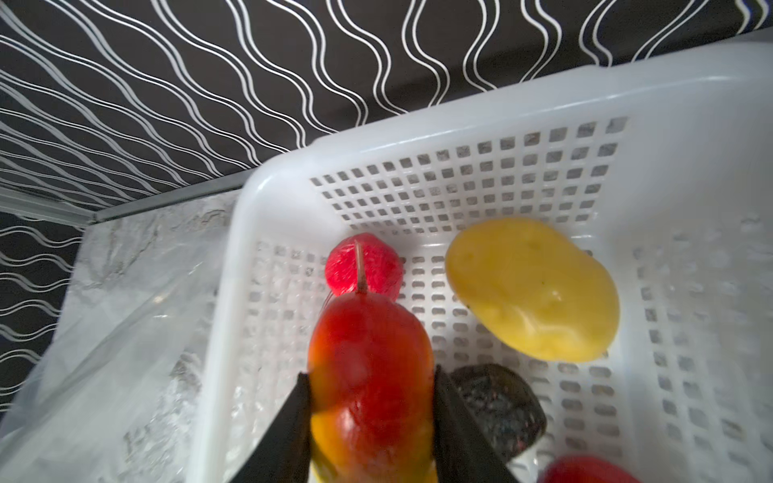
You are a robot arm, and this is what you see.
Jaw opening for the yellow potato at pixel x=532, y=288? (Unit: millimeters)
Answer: 64 millimeters.
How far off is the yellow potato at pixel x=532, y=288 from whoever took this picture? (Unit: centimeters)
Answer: 14.2 centimeters.
